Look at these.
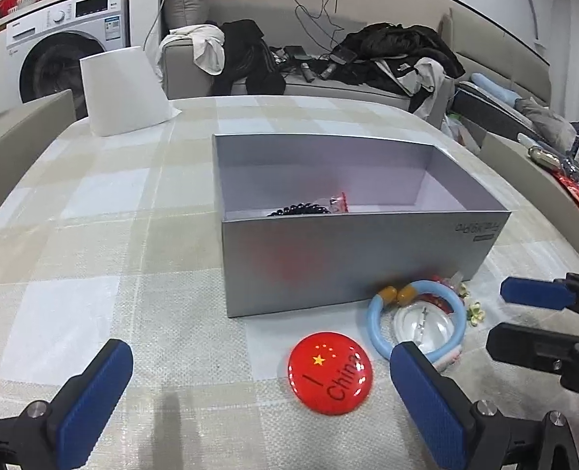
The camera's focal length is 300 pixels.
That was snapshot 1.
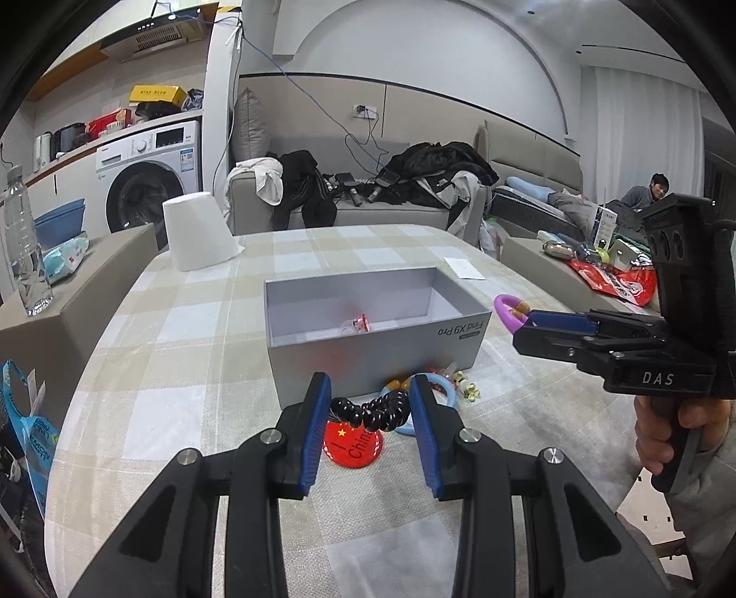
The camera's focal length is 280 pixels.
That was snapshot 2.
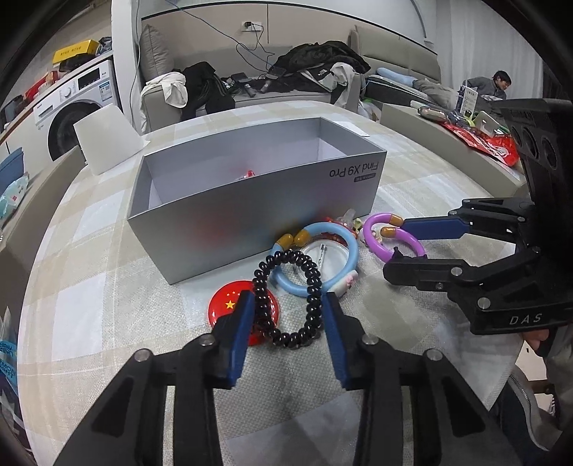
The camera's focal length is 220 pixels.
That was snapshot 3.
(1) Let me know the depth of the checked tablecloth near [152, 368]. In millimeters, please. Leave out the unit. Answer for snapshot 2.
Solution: 215
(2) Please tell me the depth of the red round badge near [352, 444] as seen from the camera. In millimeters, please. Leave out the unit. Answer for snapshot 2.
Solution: 177
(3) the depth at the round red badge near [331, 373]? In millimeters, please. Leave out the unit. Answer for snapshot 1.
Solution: 127
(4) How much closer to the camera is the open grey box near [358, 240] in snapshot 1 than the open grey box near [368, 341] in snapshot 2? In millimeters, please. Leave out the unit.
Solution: 56
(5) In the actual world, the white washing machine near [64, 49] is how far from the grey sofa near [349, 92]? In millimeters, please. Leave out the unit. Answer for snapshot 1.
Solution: 1238
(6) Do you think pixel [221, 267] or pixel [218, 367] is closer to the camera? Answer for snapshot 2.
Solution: pixel [218, 367]
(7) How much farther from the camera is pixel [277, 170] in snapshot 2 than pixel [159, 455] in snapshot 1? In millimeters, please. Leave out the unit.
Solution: 986
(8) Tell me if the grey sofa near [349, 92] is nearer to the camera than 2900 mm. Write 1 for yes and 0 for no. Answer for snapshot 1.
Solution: 1
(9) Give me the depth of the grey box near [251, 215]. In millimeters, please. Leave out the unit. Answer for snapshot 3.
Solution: 133
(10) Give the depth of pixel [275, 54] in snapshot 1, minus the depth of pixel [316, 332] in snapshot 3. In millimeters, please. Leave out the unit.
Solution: 1164
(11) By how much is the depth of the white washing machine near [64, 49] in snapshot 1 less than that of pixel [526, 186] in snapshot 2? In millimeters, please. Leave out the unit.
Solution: 1029
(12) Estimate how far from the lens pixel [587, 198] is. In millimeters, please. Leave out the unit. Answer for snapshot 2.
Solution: 2455
